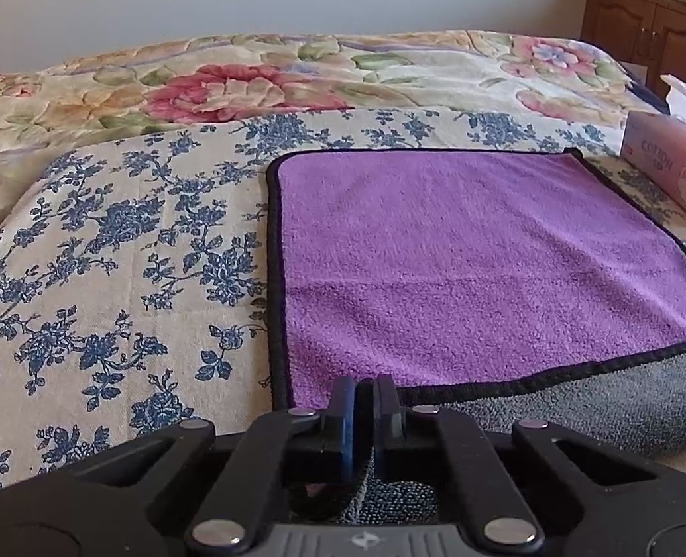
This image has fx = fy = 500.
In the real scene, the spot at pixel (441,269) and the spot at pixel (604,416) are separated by 12.6 centimetres, point to point.
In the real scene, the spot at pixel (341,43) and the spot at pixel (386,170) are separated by 53.2 centimetres, point to point.
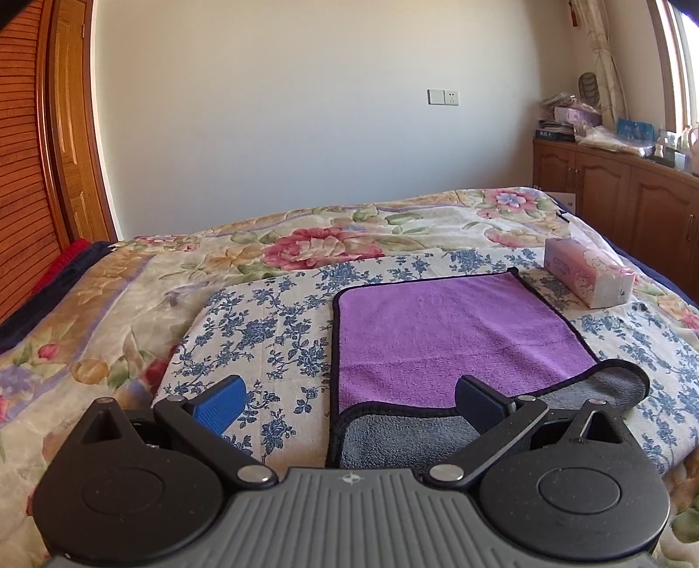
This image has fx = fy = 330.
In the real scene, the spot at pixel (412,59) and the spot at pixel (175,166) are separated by 137.9 centimetres, point to point.
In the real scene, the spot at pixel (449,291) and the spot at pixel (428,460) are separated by 29.2 centimetres, point to point.
